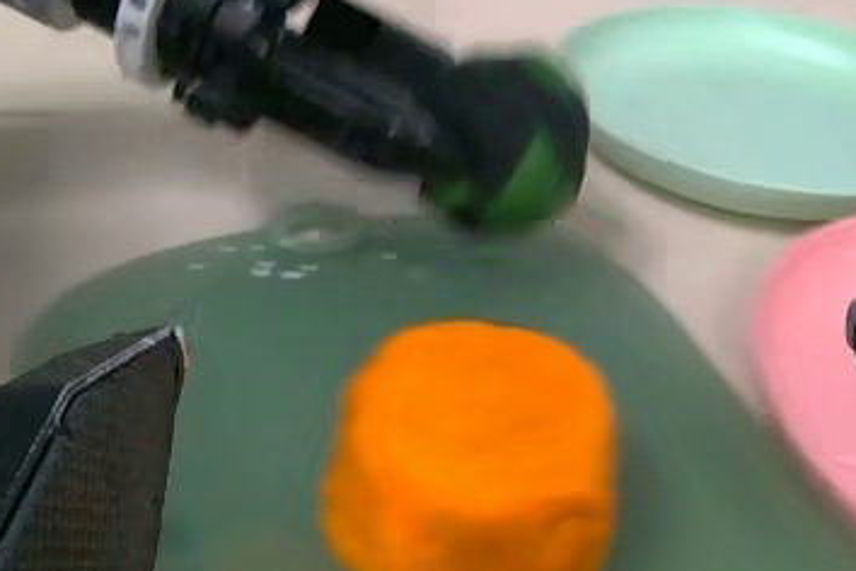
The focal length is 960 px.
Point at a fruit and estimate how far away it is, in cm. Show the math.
Location: (470, 502)
Opposite edges: (335, 452), (616, 502)
Size in pixels = √((616 − 335)² + (502 − 452)²) = 285 px
Actual size ≈ 6.3 cm
Depth = focal length × actual size ÷ size in pixels = 960 × 6.3 ÷ 285 = 21.2 cm
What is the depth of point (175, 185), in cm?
37.2
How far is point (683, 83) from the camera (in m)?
0.478
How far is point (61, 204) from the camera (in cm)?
35.8
